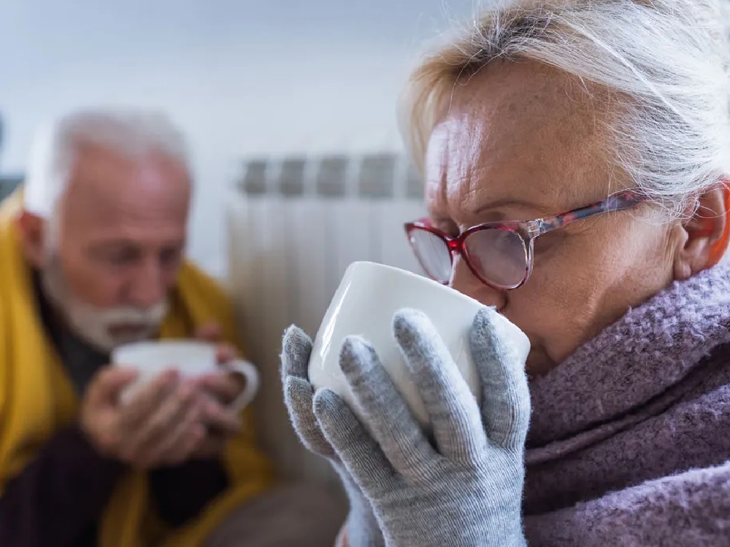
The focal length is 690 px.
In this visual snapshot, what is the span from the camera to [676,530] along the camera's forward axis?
1.59 feet

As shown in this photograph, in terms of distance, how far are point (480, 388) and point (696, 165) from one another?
11.6 inches

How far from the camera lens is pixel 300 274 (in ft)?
4.38

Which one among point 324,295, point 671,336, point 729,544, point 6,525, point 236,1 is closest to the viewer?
point 729,544

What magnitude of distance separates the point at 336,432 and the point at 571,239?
0.89ft

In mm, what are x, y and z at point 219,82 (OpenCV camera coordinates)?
(-359, -471, 1707)

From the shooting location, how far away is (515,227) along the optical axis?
0.61 m

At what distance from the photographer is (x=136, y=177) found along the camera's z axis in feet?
4.08

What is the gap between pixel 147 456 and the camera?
115 cm

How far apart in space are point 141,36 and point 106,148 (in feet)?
2.04

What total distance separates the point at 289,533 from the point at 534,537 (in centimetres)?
71

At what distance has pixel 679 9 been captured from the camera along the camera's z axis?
2.06 feet

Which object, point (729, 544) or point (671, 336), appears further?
point (671, 336)

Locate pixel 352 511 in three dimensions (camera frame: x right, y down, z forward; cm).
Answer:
(-1, 25, 74)

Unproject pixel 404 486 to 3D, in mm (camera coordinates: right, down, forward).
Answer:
(29, 158, 512)

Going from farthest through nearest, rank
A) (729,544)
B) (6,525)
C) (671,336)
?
(6,525)
(671,336)
(729,544)

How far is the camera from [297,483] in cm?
140

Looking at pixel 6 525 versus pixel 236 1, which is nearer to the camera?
pixel 6 525

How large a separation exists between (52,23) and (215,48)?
457mm

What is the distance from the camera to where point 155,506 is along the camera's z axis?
1.34 m

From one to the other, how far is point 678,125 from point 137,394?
851mm

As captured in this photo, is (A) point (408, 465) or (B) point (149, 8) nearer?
(A) point (408, 465)

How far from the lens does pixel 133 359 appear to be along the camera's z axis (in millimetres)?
1114
